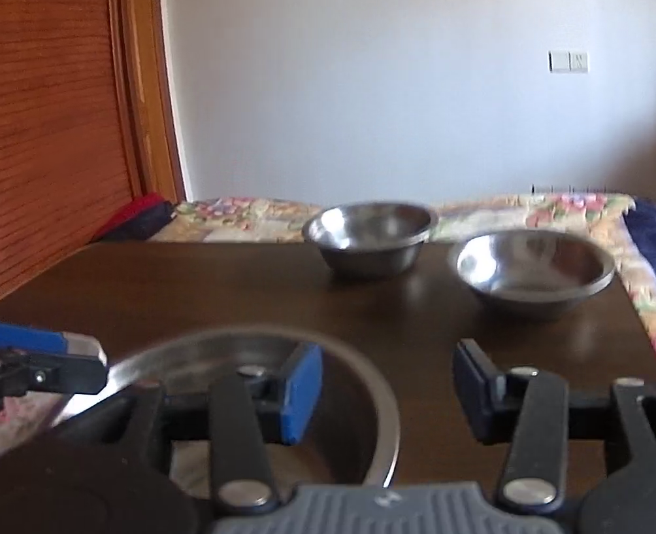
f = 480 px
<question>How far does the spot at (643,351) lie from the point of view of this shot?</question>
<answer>~27.0 centimetres</answer>
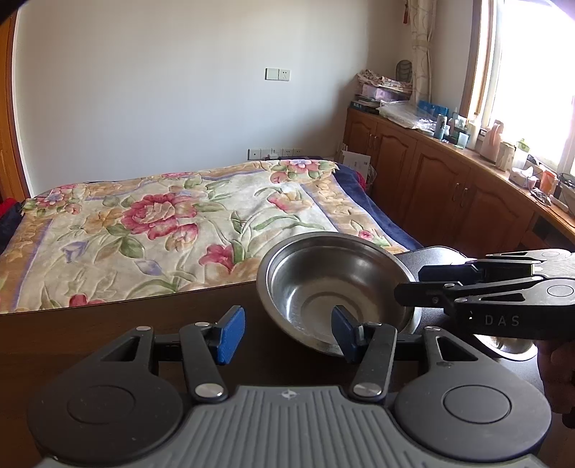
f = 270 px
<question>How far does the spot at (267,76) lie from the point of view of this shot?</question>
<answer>~149.0 centimetres</answer>
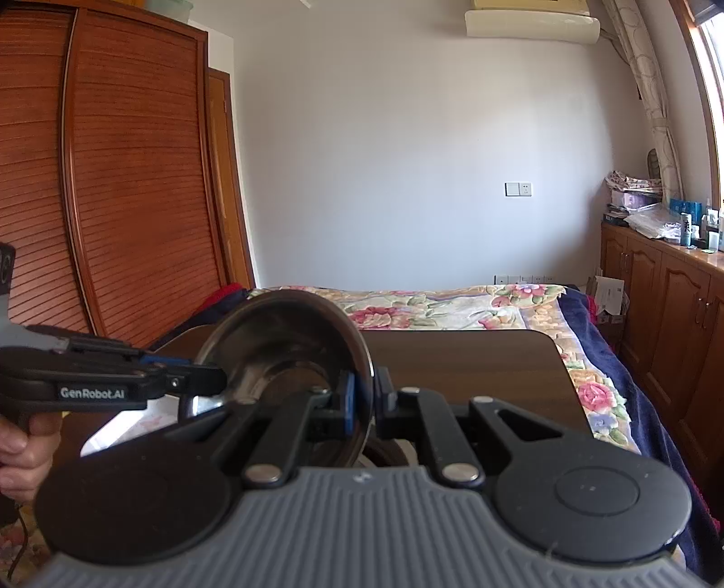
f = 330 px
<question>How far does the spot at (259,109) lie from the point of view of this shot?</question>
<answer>~206.2 centimetres</answer>
